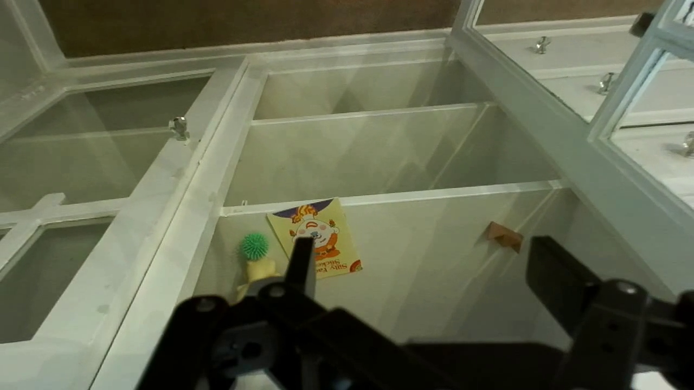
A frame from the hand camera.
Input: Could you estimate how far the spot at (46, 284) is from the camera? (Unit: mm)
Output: 433 mm
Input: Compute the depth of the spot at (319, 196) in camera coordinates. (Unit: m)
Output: 0.890 m
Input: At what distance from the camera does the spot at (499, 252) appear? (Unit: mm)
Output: 614 mm
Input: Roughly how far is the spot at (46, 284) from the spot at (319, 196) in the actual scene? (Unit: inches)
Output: 21.1 in
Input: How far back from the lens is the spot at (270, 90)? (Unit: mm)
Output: 1046 mm
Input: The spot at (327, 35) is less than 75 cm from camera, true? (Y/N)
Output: N
